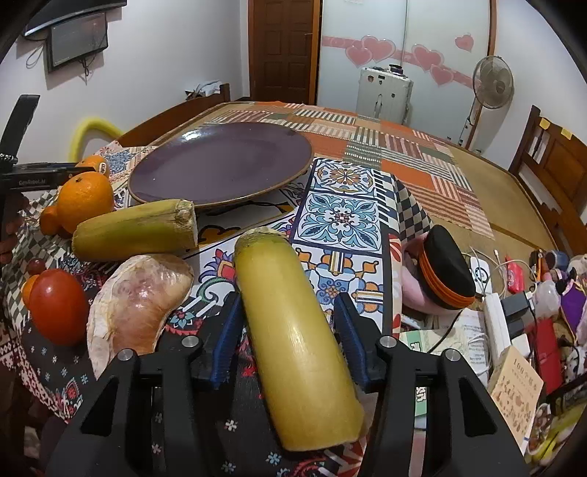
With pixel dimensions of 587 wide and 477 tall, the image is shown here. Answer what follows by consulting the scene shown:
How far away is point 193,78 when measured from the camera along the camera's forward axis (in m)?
1.508

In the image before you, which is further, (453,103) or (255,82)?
(255,82)

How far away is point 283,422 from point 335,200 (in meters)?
0.173

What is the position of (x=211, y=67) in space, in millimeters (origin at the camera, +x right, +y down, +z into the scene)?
(-744, -1739, 1640)

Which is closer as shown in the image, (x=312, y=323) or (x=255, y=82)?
(x=312, y=323)

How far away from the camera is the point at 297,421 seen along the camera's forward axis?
2.42 inches

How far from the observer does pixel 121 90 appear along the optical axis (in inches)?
35.71

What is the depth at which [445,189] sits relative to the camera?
579 millimetres

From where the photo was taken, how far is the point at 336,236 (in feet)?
0.542

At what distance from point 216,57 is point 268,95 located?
2.820 ft

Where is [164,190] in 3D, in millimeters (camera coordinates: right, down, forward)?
(-115, -51, 188)

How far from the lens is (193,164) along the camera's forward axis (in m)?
0.225

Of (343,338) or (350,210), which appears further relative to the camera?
(350,210)

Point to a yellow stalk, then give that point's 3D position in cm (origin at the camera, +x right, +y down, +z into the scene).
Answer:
(293, 341), at (0.3, 3.7, 8.2)

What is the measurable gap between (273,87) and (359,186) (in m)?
2.734

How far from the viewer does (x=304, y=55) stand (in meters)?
1.843

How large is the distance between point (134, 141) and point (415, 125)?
203.7 cm

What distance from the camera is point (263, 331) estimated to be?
0.088 metres
